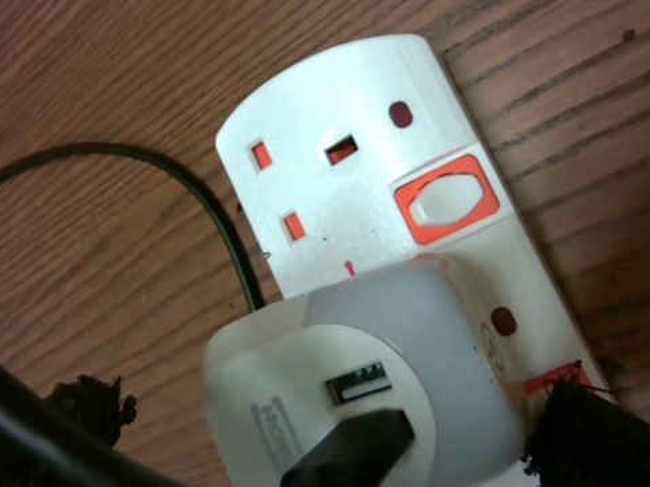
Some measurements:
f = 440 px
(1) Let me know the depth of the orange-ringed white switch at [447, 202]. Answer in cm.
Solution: 10.4 centimeters.
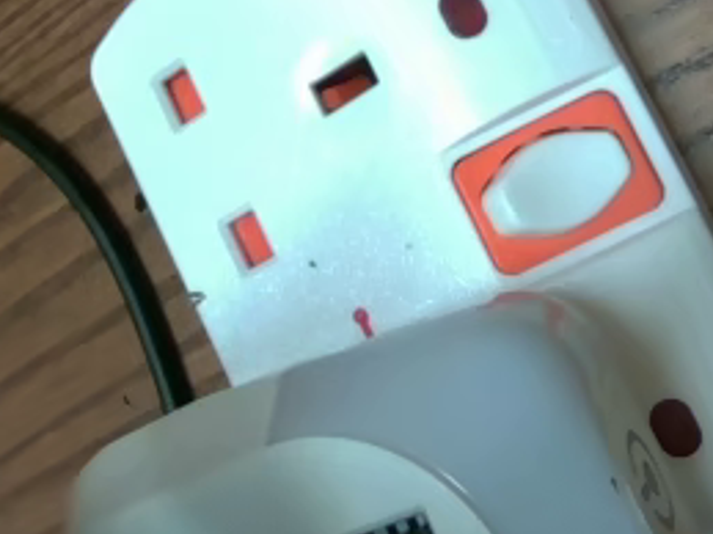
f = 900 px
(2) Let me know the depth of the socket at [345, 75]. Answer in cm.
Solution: 11.4 centimeters.
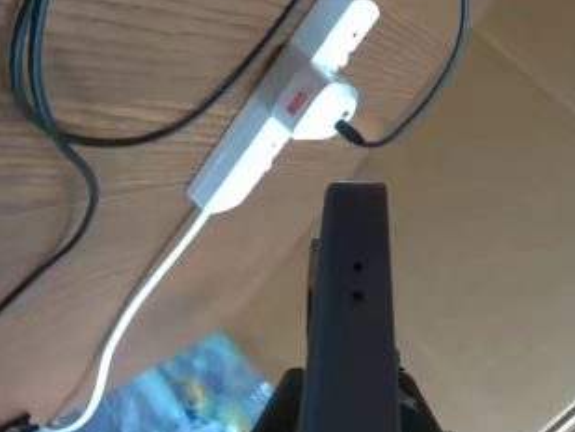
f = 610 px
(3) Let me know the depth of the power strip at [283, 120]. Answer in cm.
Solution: 43.1 centimeters.
